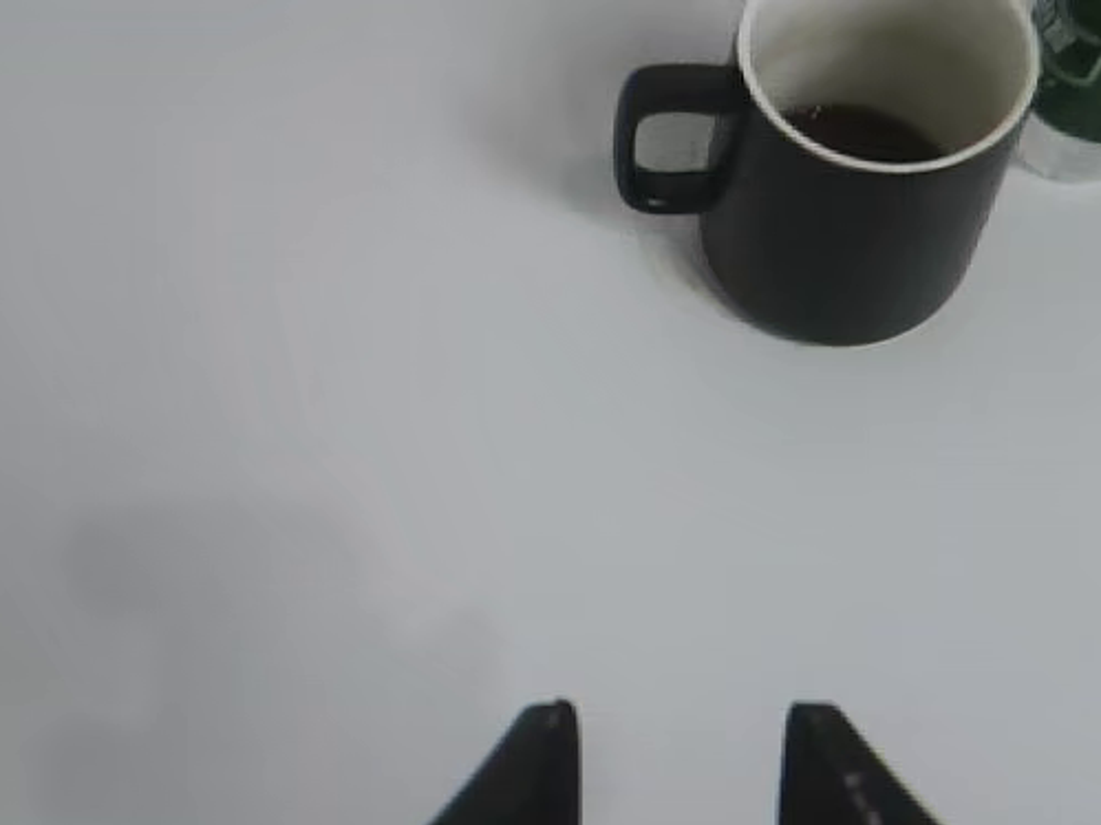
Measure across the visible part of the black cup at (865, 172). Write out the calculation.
Actual size ≈ 11.0 cm
Opposite edges: (616, 172), (1002, 172)
Size in the image = 1002 − 616 = 386 px
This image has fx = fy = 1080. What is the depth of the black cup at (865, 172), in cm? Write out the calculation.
Distance = focal length × actual size ÷ size in the image = 1080 × 11.0 ÷ 386 = 30.8 cm
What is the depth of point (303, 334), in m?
0.350
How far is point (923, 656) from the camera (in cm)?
31.5
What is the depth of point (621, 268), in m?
0.361
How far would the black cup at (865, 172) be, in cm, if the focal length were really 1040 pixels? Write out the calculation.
Distance = focal length × actual size ÷ size in the image = 1040 × 11.0 ÷ 386 = 29.6 cm
